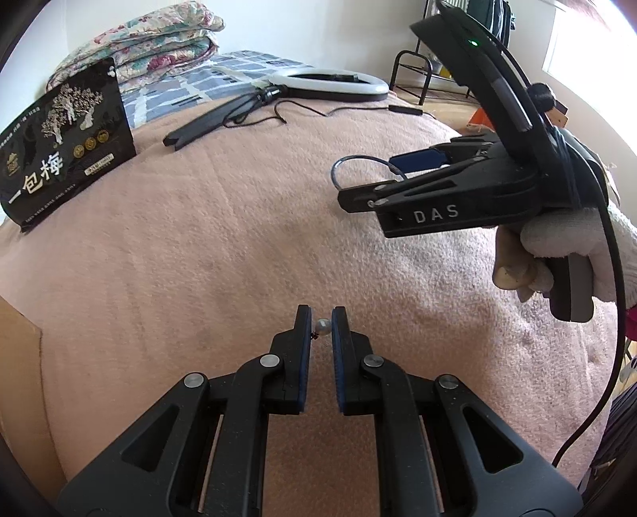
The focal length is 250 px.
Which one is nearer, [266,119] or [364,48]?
[266,119]

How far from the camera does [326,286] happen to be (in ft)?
0.50

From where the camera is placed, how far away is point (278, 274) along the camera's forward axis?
0.510 ft

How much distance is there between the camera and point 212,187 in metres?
0.20

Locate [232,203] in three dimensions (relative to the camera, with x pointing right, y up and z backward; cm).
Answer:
(-7.2, 4.0, -19.2)

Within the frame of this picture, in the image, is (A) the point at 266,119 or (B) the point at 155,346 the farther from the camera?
(A) the point at 266,119

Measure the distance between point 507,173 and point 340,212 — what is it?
0.436 ft

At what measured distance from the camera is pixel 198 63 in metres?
0.65

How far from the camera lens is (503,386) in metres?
0.11

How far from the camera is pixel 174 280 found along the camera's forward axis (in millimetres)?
144

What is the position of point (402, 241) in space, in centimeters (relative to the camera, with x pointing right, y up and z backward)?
(6.3, 0.7, -18.0)

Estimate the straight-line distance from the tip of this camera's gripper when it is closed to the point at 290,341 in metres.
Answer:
0.04

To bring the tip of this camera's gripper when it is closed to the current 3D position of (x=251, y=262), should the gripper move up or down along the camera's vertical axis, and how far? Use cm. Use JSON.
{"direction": "up", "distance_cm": 2.7}

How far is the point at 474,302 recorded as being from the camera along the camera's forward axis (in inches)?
5.98

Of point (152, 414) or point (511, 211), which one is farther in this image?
point (511, 211)

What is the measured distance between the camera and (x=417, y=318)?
14.3 cm

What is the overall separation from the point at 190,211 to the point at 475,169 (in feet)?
0.67

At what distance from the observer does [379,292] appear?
152 millimetres

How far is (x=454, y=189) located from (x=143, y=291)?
7.54 inches

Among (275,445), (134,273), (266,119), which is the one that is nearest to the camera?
(275,445)

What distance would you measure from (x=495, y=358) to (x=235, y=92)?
22.76 inches

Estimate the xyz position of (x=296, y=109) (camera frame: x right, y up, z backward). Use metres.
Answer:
(-0.035, 0.216, -0.329)

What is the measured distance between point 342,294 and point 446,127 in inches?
15.59

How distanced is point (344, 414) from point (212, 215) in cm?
17.0

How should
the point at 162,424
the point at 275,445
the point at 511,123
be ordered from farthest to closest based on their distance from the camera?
the point at 275,445, the point at 511,123, the point at 162,424

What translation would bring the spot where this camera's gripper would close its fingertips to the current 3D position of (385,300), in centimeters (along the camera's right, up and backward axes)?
(4.2, 0.4, -1.9)

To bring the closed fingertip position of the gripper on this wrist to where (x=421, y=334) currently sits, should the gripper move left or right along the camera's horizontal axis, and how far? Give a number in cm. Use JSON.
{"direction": "right", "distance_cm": 6.3}
